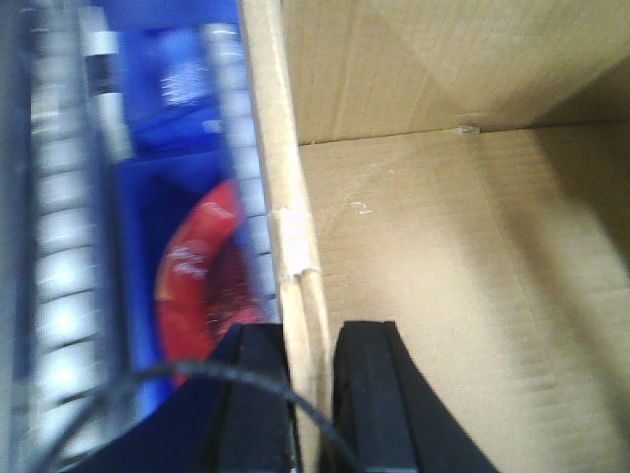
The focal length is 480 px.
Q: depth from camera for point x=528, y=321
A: It's roughly 31.6 cm from the lens.
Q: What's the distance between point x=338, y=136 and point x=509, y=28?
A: Close to 12.9 cm.
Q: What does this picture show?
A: It shows a close view over the edge of an open cardboard box, with black gripper fingers at the bottom and a blurry red object on a blue surface to the left.
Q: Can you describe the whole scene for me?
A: The edge of a cardboard box runs down the middle of the view, with the box's brown, empty-looking interior on the right. On the left, out of focus, a shiny red object lies on a blue surface between rows of grey, roller-like shapes. Your dark gripper fingers are at the bottom, and a thin dark cable curves across in front of them.
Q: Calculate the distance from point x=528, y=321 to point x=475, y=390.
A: About 6.0 cm, straight-line.
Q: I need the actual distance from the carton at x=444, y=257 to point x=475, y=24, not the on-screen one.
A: Just about 14.5 cm.
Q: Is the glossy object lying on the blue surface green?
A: No, the glossy object on the blue surface is red.
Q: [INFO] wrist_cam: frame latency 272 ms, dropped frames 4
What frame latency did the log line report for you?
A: 272 ms
